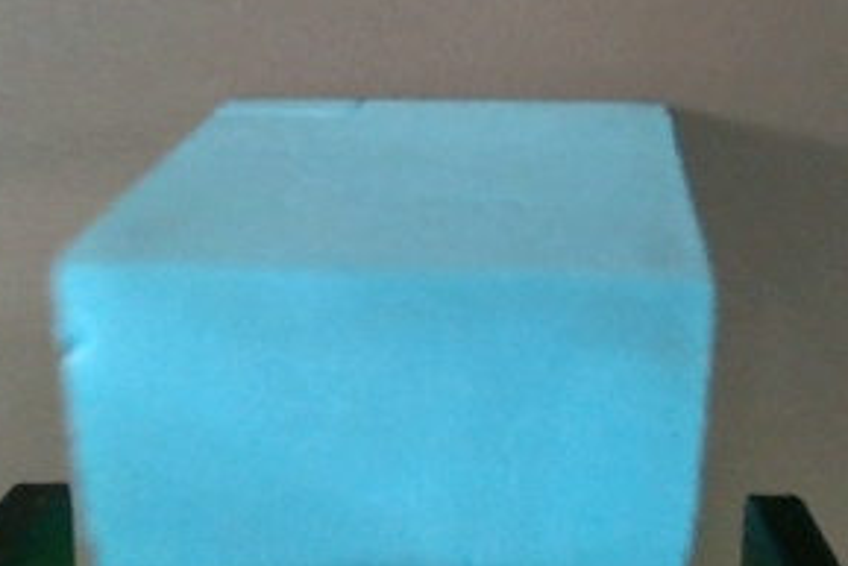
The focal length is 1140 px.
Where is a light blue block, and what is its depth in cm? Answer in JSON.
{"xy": [388, 376], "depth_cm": 10.4}
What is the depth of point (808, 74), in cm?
15.1
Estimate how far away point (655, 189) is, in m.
0.124
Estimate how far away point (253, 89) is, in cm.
15.6
